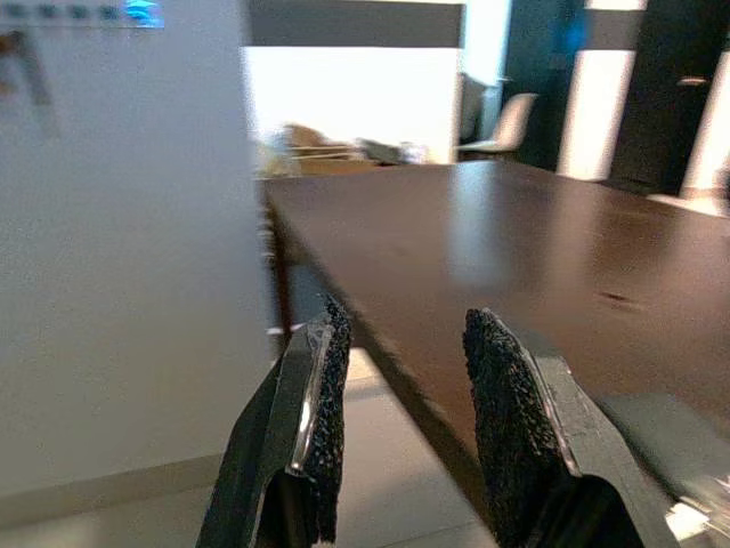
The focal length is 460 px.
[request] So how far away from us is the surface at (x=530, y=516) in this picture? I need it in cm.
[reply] The camera is 7.2cm from the surface at (x=530, y=516).
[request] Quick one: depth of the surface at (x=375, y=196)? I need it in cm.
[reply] Approximately 81.3cm.
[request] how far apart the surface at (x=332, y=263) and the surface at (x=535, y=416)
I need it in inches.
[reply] I get 18.1in.
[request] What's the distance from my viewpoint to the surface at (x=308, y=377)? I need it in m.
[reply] Close to 0.081m.
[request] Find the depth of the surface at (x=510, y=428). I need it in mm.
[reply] Roughly 79mm.
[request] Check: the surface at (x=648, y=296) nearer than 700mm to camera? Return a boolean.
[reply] true
